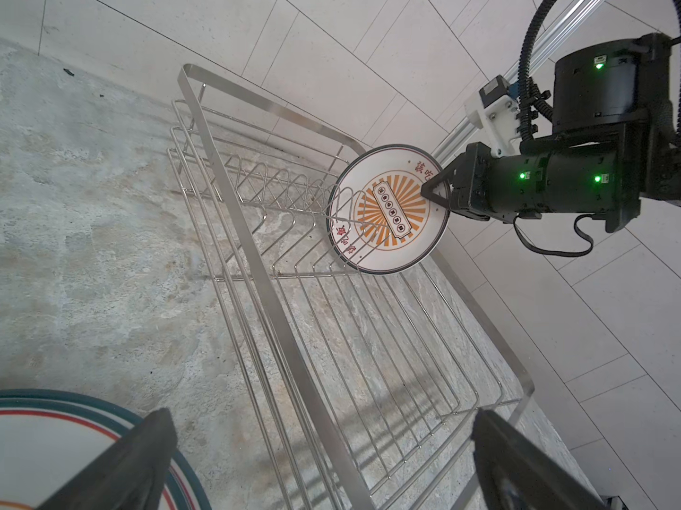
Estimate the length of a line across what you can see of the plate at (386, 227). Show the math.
Physical size ≈ 17.8 cm
Edges: (374, 148), (398, 271)
Size in the image = √((398 - 374)² + (271 - 148)²) = 125 px
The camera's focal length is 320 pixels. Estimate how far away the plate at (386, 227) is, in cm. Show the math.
Distance from the camera = focal length × physical size / size in the image = 320 × 17.8 / 125 = 45.6 cm
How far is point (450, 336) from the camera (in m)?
0.551
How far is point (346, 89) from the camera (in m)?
0.614
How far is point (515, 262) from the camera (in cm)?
72.3
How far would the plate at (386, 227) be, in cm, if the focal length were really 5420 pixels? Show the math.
Distance from the camera = focal length × physical size / size in the image = 5420 × 17.8 / 125 = 771.8 cm
